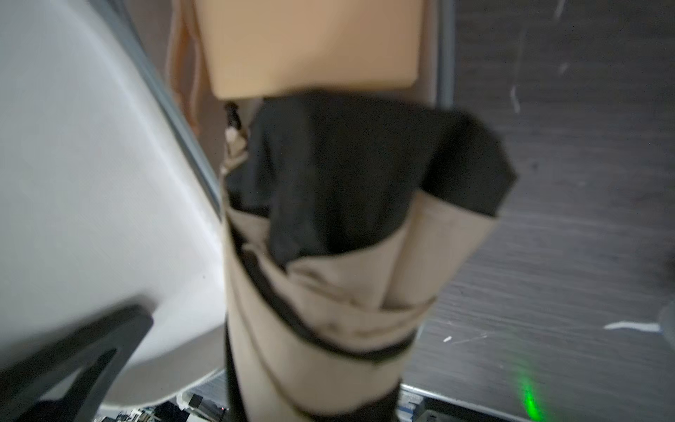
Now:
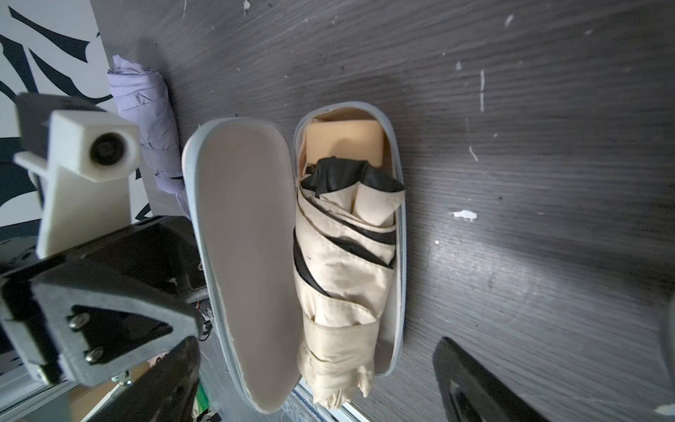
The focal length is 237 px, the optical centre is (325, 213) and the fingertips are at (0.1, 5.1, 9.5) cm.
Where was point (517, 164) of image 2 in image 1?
[579, 117]
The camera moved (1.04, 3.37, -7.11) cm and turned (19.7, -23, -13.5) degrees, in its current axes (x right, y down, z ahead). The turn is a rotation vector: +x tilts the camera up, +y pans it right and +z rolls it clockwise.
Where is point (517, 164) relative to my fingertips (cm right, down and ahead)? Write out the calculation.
Match in image 1: (579, 117)
Lens distortion: small
Corrected for the turn = (579, 117) rotated by (-19.7, 23, 13.5) degrees = (960, 288)
Parallax in x = 960 − 517 = 443 px
Pixels from centre = 960 − 325 = 635 px
Depth = (focal length × move right − pixels from centre × move ahead) ÷ parallax = (237 × 1.04 − 635 × (-7.11)) ÷ 443 = (246.48 − (-4514.85)) ÷ 443 = 4761.33 ÷ 443 = 10.7 cm
Right of the camera ≈ 8.7 cm
Down from the camera ≈ -2.0 cm
Offset = (right, down, depth) − fingertips = (8.7, -2.0, 10.7) − (0.1, 5.1, 9.5) = (8.6, -7.1, 1.2) cm
Between the fingers? no
